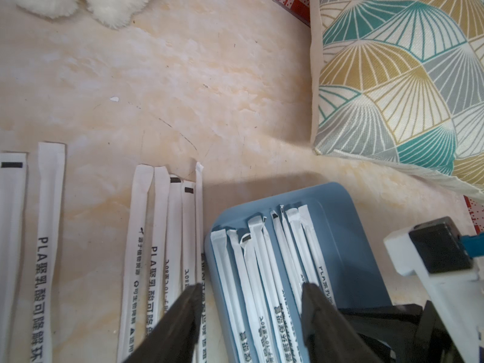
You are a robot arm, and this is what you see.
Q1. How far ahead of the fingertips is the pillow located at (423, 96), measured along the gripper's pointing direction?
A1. approx. 0.165 m

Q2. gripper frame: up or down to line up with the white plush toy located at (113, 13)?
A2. up

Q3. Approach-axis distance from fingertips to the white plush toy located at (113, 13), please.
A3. approx. 0.190 m

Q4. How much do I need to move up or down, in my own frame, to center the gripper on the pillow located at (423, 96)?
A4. up by 0.065 m

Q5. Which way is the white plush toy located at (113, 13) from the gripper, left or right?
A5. left

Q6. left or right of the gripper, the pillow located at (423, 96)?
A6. right

